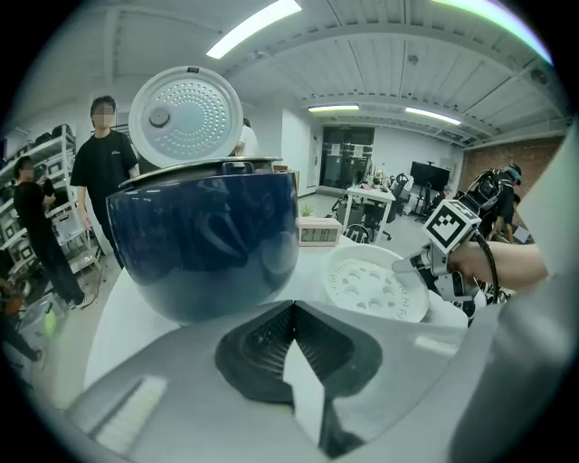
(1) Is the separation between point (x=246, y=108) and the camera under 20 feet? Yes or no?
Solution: yes
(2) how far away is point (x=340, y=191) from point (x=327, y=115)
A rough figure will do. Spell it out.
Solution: nine feet
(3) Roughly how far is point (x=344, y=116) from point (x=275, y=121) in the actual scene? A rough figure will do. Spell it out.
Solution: seven feet
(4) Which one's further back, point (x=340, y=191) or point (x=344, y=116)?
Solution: point (x=340, y=191)
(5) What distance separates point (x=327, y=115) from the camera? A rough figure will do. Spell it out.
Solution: eleven feet
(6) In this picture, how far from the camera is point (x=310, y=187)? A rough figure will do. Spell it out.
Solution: sixteen feet
